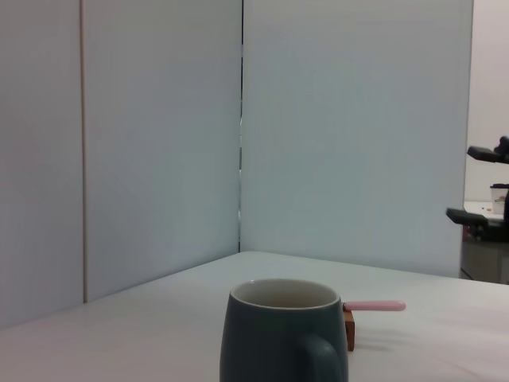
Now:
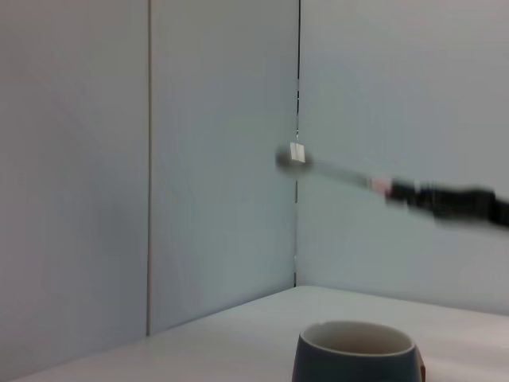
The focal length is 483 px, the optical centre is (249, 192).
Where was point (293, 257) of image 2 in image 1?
[236, 224]
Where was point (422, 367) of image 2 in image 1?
[351, 322]
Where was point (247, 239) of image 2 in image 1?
[189, 205]
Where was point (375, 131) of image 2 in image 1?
[316, 98]
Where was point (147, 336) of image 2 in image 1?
[84, 303]
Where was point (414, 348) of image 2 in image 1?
[339, 301]
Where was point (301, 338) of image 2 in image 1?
[231, 296]
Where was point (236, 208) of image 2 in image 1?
[177, 175]
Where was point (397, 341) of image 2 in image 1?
[322, 295]
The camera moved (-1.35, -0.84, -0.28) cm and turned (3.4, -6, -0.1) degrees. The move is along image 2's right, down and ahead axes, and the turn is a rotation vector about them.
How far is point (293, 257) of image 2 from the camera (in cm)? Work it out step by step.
Match in image 1: (236, 224)
Lens distortion: small
Without the rotation = (236, 224) rotated by (-3.4, 6, 0.1) degrees = (287, 253)
Shift in x = 287 - 293 = -6 px, too small to triangulate
Estimated depth ≈ 95.2 cm
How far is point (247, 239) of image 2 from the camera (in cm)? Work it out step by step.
Match in image 1: (189, 205)
Lens distortion: small
Without the rotation = (189, 205) rotated by (-3.4, 6, 0.1) degrees = (240, 234)
Shift in x = 240 - 247 = -7 px, too small to triangulate
Estimated depth ≈ 81.1 cm
